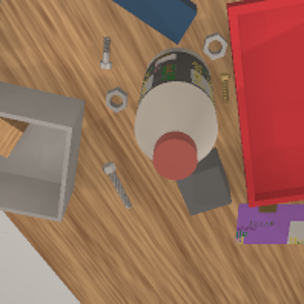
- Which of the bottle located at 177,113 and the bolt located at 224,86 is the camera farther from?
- That's the bolt.
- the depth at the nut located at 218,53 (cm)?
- The nut located at 218,53 sits about 46 cm away.
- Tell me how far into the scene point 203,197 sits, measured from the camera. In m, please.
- 0.48 m.
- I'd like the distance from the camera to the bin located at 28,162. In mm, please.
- Depth: 523 mm.
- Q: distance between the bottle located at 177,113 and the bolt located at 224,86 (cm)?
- I'd say 14 cm.
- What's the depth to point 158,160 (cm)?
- Close to 33 cm.
